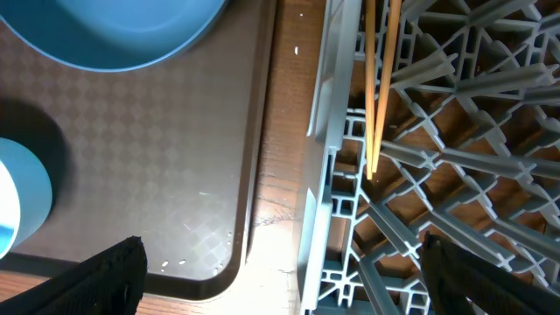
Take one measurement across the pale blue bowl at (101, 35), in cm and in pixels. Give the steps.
Actual size ≈ 13.4 cm
Opposite edges: (18, 35), (201, 35)
Size in pixels = 201 − 18 = 183 px
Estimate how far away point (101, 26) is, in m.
0.243
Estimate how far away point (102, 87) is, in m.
0.254
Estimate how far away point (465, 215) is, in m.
0.249
